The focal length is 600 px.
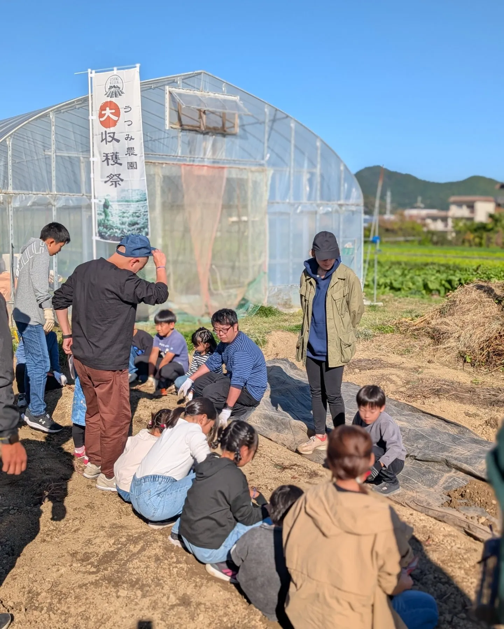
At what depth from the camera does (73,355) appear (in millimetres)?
4227

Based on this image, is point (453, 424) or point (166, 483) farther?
point (453, 424)

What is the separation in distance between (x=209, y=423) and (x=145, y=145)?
794cm

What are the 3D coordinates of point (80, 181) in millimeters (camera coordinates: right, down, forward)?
(-2901, -2251, 10094)

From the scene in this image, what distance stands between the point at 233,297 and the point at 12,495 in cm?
795

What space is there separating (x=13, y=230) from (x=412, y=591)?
848 centimetres

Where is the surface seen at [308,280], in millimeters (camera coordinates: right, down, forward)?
(465, -282, 4879)

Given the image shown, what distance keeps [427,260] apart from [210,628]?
25.8m

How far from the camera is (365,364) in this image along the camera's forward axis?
7.68 metres

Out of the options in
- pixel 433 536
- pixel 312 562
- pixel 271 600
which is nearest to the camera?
pixel 312 562

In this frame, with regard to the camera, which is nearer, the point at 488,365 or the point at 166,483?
the point at 166,483

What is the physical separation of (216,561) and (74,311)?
1.97m

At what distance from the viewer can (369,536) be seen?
2.27 meters

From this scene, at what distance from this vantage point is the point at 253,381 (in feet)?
17.6

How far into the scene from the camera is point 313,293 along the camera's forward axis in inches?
191

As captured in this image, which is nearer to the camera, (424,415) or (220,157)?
(424,415)

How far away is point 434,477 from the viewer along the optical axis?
436 cm

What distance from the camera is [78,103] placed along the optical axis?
9.79m

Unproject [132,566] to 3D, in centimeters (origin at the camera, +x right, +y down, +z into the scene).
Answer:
(-67, 141, 333)

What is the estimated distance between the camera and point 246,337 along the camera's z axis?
17.4 feet

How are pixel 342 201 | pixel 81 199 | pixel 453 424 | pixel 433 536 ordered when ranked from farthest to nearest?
1. pixel 342 201
2. pixel 81 199
3. pixel 453 424
4. pixel 433 536

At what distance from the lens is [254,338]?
30.2 feet

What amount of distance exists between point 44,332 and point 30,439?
1.03 m
